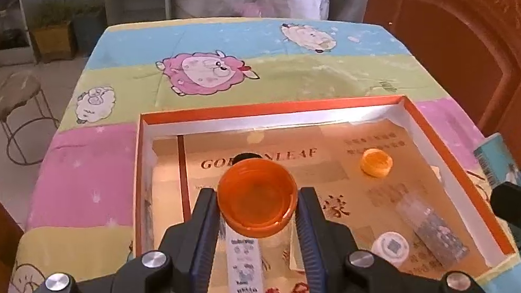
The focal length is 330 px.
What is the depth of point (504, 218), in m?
0.121
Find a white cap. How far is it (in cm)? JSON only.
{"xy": [389, 246], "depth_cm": 22.9}
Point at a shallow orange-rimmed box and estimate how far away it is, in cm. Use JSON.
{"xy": [183, 153], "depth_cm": 30.7}
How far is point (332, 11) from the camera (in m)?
1.584
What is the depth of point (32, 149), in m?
1.089
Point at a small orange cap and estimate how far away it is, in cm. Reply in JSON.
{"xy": [257, 191], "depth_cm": 12.3}
